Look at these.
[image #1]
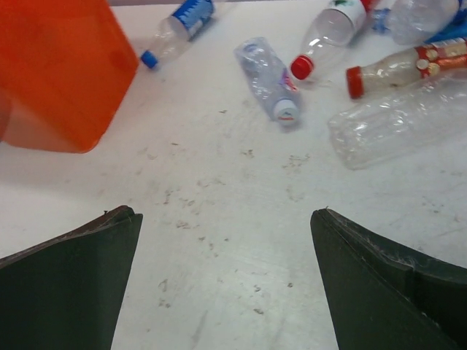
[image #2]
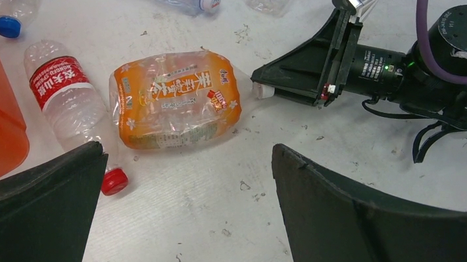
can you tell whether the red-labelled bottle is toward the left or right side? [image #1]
right
